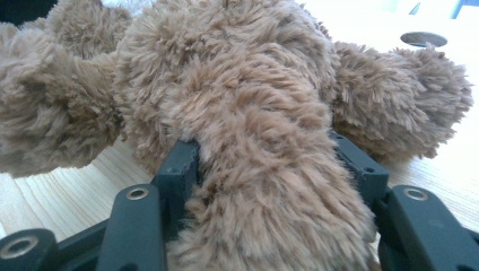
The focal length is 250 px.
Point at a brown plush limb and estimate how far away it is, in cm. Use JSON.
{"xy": [405, 98], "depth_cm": 14.2}
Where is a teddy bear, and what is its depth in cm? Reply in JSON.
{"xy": [226, 73], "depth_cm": 9.1}
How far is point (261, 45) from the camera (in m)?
0.096
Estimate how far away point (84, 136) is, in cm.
13.0
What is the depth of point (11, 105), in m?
0.098
